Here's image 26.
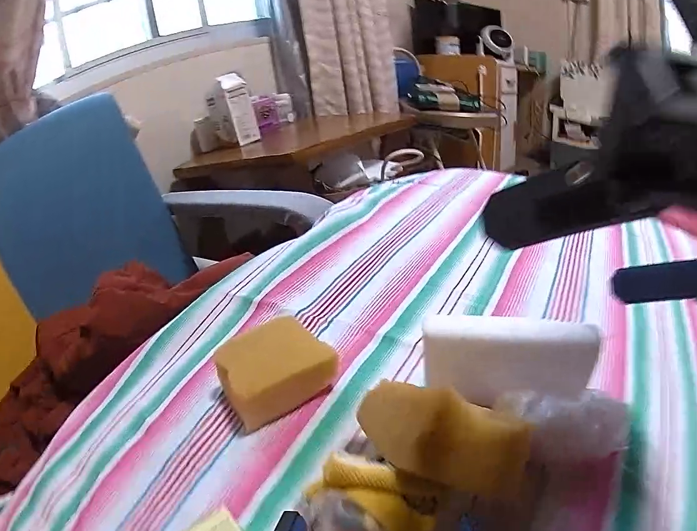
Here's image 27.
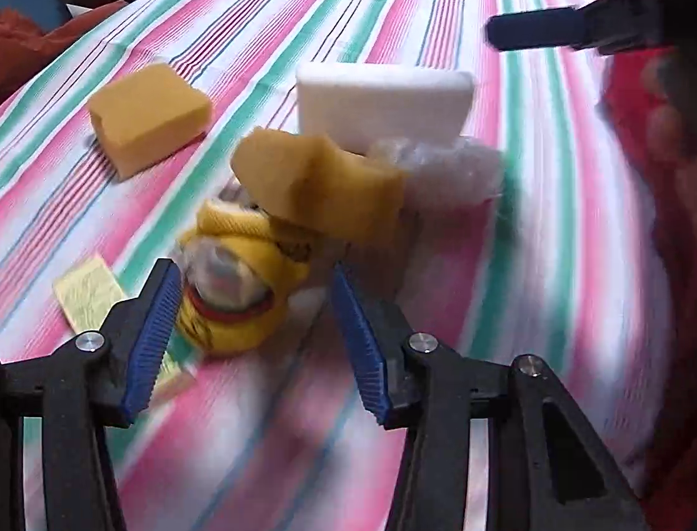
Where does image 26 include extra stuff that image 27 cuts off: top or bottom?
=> top
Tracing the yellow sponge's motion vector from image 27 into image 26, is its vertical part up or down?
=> down
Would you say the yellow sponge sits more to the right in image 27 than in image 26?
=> no
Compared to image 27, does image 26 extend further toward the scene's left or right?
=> left
